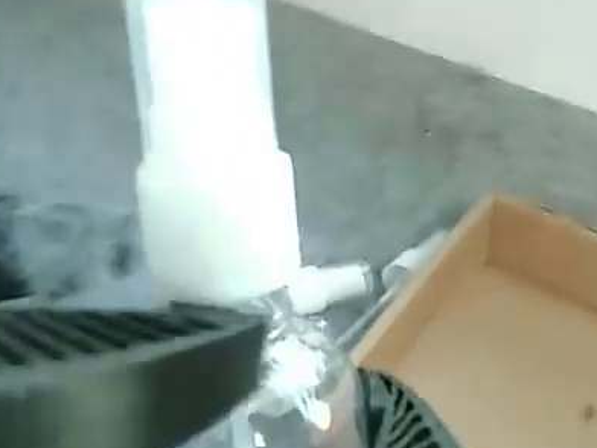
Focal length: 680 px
Distance of point (x=381, y=172) from the lens?

~40.5 cm

If you measured from the camera, would point (x=314, y=80) or point (x=188, y=226) be closer?

point (x=188, y=226)

depth check: point (x=510, y=387) beyond point (x=76, y=401)? Write 1 for yes and 0 for no.

1

Need depth of point (x=402, y=192) from the camera.

~39.2 cm

